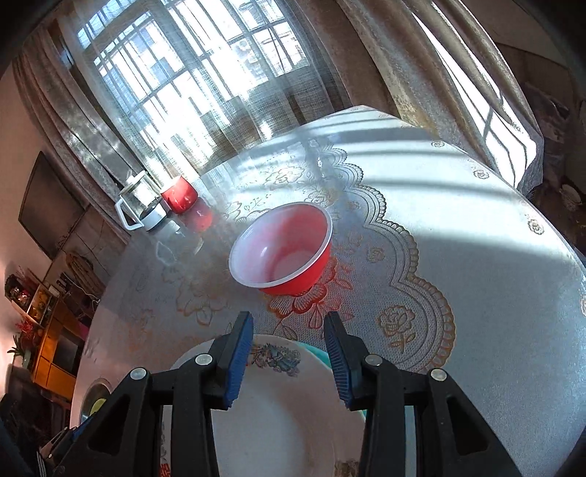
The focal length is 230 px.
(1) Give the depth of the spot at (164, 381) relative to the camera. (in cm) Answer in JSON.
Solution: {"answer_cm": 6.6}
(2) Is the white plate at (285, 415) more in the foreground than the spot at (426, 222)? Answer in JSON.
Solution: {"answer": true}
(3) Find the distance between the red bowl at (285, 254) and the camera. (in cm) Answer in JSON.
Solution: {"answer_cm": 28.5}
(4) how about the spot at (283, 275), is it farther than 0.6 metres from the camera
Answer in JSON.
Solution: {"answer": false}
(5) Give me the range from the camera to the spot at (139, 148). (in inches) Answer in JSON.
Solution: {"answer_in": 32.9}
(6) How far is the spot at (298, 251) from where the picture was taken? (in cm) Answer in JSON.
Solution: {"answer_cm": 27.9}
